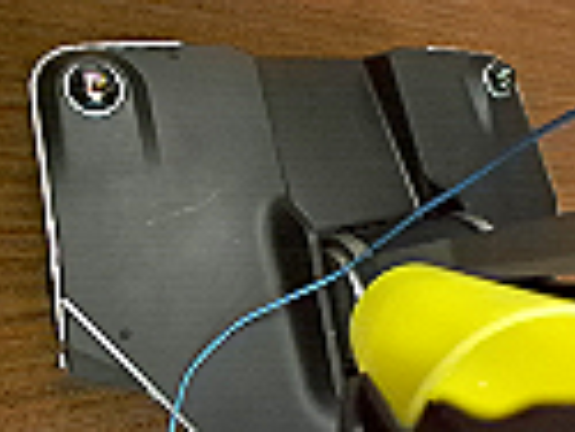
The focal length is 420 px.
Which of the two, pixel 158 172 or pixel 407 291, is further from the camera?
pixel 158 172

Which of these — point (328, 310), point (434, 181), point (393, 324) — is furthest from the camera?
point (434, 181)

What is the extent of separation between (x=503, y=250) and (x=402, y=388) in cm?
15.0

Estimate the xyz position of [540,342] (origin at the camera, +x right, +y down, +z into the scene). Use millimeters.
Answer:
(92, 46, 148)

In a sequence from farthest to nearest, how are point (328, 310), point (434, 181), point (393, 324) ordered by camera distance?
point (434, 181) → point (328, 310) → point (393, 324)

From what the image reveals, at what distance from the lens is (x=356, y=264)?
35.1 cm

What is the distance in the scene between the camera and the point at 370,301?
0.639 feet

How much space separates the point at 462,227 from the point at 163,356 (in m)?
0.32

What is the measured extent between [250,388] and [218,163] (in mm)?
223

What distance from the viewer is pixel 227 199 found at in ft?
1.40

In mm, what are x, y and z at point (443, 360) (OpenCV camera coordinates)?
(46, 43, 122)

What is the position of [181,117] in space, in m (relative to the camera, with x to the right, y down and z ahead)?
(-0.109, -0.103, 0.437)

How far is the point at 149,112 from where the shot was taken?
1.395 ft

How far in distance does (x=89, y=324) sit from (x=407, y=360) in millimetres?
312

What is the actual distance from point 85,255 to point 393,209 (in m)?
0.35

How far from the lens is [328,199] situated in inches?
19.56

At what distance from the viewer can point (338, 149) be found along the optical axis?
52.7 cm

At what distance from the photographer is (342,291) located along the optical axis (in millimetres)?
370

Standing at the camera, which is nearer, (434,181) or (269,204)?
(269,204)

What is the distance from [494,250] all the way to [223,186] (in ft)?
0.88

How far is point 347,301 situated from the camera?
0.37m

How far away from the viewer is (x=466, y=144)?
56.4cm
